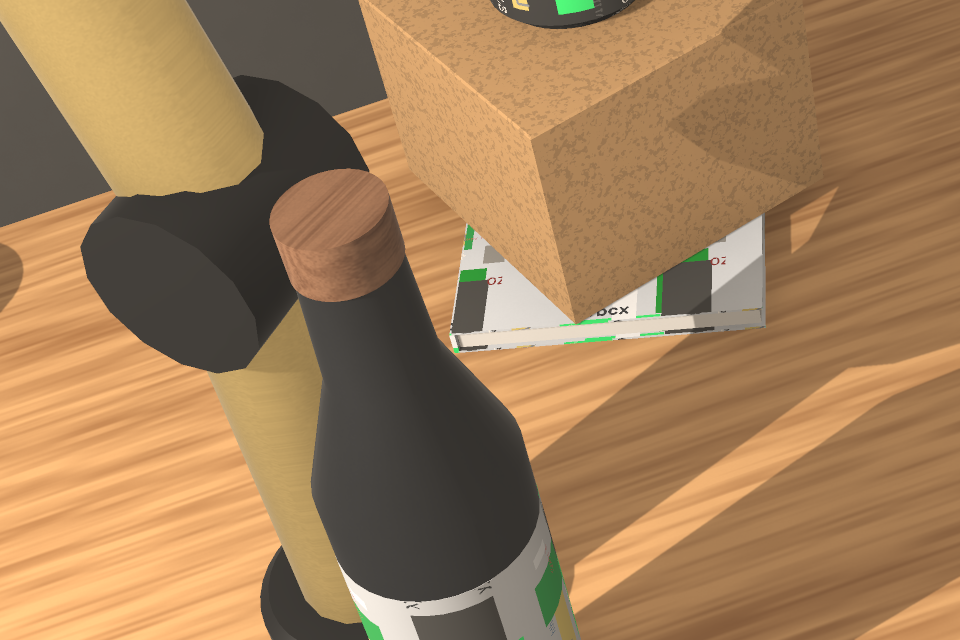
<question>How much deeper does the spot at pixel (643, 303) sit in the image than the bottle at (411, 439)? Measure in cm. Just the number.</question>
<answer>25</answer>
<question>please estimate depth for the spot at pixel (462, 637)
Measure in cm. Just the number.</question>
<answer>55</answer>
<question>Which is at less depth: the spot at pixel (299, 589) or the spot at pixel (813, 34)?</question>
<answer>spot at pixel (299, 589)</answer>
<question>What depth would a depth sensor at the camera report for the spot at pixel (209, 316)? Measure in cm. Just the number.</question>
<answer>53</answer>
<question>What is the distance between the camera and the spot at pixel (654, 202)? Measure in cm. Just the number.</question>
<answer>74</answer>
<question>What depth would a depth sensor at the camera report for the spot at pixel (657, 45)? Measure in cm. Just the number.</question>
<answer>72</answer>
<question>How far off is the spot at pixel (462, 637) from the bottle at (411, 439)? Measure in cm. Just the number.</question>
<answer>7</answer>
